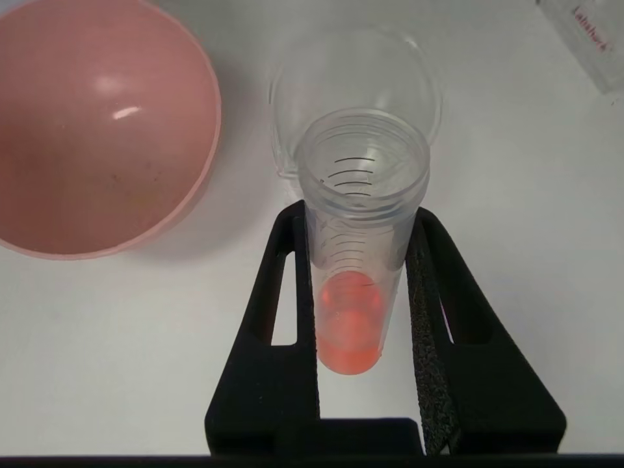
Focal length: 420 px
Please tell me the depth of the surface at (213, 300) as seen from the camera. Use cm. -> 28.8 cm
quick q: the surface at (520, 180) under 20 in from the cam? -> Yep
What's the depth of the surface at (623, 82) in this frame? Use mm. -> 306 mm
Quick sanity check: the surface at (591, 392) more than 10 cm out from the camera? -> Yep
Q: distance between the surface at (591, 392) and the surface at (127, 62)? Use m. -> 0.377 m
